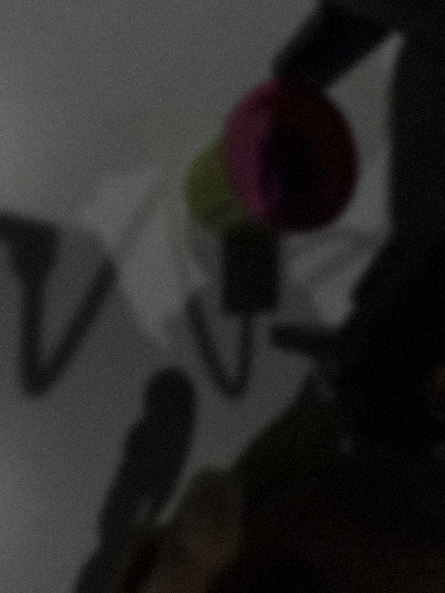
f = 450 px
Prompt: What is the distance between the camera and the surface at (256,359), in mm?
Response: Around 207 millimeters.

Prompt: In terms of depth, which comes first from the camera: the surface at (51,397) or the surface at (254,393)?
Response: The surface at (51,397).

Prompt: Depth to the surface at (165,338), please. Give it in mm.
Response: Around 187 millimeters.

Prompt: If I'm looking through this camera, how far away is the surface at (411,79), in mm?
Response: Around 90 millimeters.

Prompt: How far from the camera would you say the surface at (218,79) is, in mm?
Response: Around 199 millimeters.

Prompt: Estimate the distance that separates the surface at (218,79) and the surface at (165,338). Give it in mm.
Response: Around 116 millimeters.

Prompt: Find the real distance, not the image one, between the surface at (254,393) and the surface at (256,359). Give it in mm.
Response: Around 15 millimeters.

